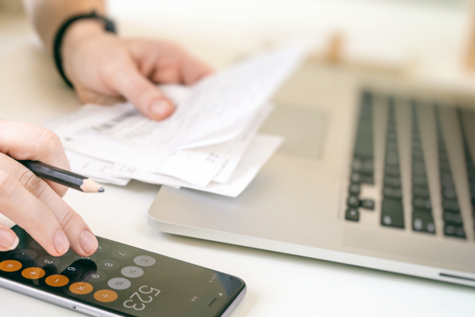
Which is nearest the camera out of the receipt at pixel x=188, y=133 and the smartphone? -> That's the smartphone.
